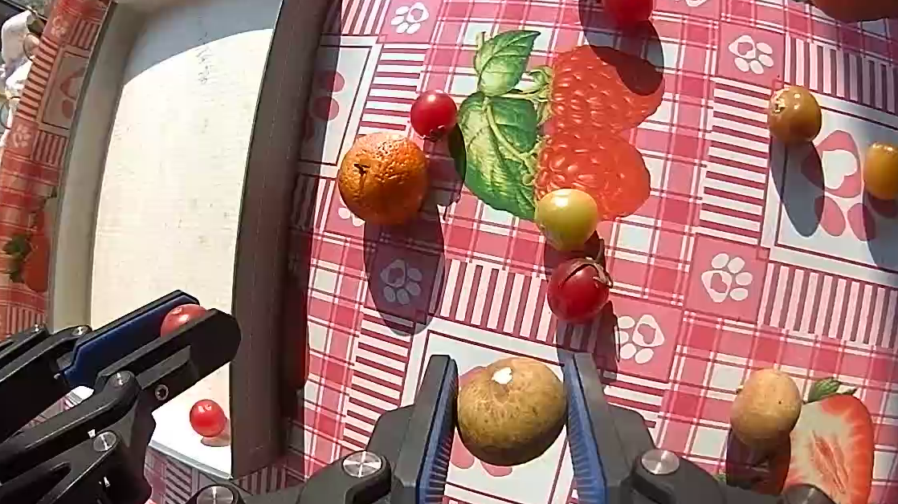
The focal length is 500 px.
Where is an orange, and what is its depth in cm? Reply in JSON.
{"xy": [383, 181], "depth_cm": 17.6}
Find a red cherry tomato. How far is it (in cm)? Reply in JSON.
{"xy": [629, 0], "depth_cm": 17.4}
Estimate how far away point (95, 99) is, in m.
0.24
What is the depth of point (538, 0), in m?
0.20
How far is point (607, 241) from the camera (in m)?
0.18
